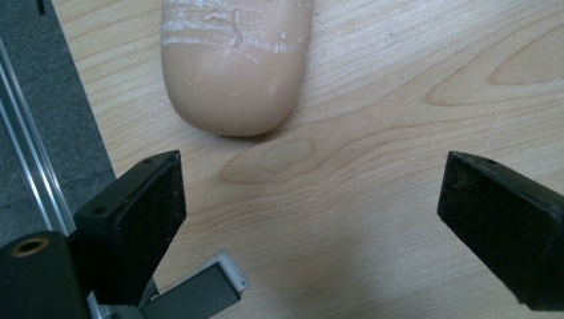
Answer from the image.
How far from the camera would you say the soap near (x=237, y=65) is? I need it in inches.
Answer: about 4.0 inches
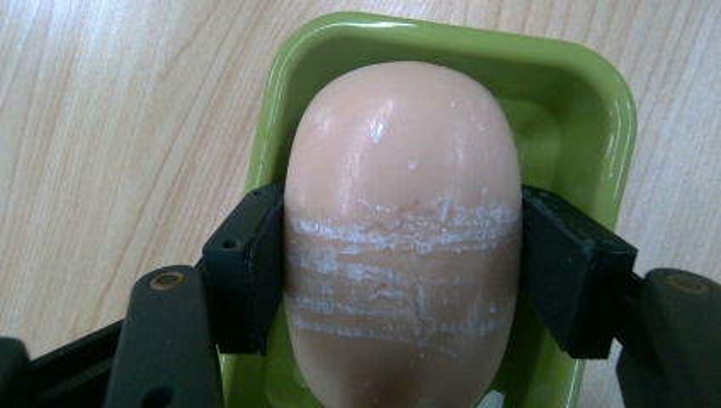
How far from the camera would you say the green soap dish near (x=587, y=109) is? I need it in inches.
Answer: about 3.9 inches
